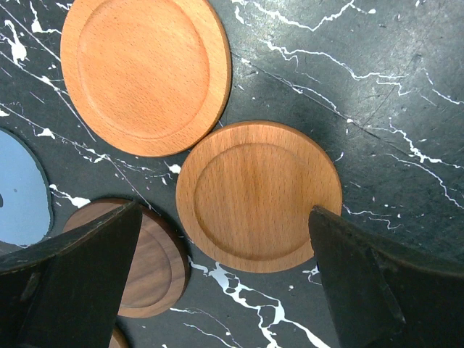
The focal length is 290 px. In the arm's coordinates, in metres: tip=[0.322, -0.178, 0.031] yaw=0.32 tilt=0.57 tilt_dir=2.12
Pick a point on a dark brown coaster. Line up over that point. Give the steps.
Dark brown coaster: at (148, 268)
Spot straight below the gripper: (225, 205)
Offset right in the picture ≈ -0.050 m
Offset up in the picture ≈ -0.050 m
Picture right, in the arm's axes = (cos(yaw), sin(yaw)) = (cos(0.32), sin(0.32)) = (0.949, 0.315)
Picture up, in the arm's axes = (-sin(yaw), cos(yaw)) = (-0.315, 0.949)
Move = offset right × picture right + offset up × picture up = -0.050 × (0.949, 0.315) + (-0.050) × (-0.315, 0.949) = (-0.032, -0.063) m
New position = tip + move = (0.322, -0.178) + (-0.032, -0.063) = (0.290, -0.241) m
Distance to move = √((-0.032)² + (-0.063)²) = 0.071 m
Lined up before the move (within 0.02 m)? 0.071 ≥ 0.02, so no
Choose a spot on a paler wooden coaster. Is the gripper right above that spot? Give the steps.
Paler wooden coaster: at (257, 196)
Spot straight below the gripper: (225, 205)
Offset right in the picture ≈ 0.018 m
Offset up in the picture ≈ 0.007 m
Picture right, in the arm's axes = (cos(yaw), sin(yaw)) = (cos(0.32), sin(0.32)) = (0.949, 0.315)
Picture up, in the arm's axes = (-sin(yaw), cos(yaw)) = (-0.315, 0.949)
Move = offset right × picture right + offset up × picture up = 0.018 × (0.949, 0.315) + 0.007 × (-0.315, 0.949) = (0.015, 0.012) m
New position = tip + move = (0.322, -0.178) + (0.015, 0.012) = (0.337, -0.166) m
Distance to move = √(0.015² + 0.012²) = 0.019 m
Lined up (within 0.02 m)? 0.019 < 0.02, so yes
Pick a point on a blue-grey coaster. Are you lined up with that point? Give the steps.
Blue-grey coaster: at (22, 188)
Spot straight below the gripper: (225, 205)
Offset right in the picture ≈ -0.135 m
Offset up in the picture ≈ -0.002 m
Picture right, in the arm's axes = (cos(yaw), sin(yaw)) = (cos(0.32), sin(0.32)) = (0.949, 0.315)
Picture up, in the arm's axes = (-sin(yaw), cos(yaw)) = (-0.315, 0.949)
Move = offset right × picture right + offset up × picture up = -0.135 × (0.949, 0.315) + (-0.002) × (-0.315, 0.949) = (-0.127, -0.044) m
New position = tip + move = (0.322, -0.178) + (-0.127, -0.044) = (0.195, -0.222) m
Distance to move = √((-0.127)² + (-0.044)²) = 0.134 m
Lined up (within 0.02 m)? 0.134 ≥ 0.02, so no
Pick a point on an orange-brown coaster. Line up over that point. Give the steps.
Orange-brown coaster: at (145, 72)
Spot straight below the gripper: (225, 205)
Offset right in the picture ≈ -0.040 m
Offset up in the picture ≈ 0.069 m
Picture right, in the arm's axes = (cos(yaw), sin(yaw)) = (cos(0.32), sin(0.32)) = (0.949, 0.315)
Picture up, in the arm's axes = (-sin(yaw), cos(yaw)) = (-0.315, 0.949)
Move = offset right × picture right + offset up × picture up = -0.040 × (0.949, 0.315) + 0.069 × (-0.315, 0.949) = (-0.060, 0.053) m
New position = tip + move = (0.322, -0.178) + (-0.060, 0.053) = (0.262, -0.125) m
Distance to move = √((-0.060)² + 0.053²) = 0.080 m
Lined up before the move (within 0.02 m)? 0.080 ≥ 0.02, so no
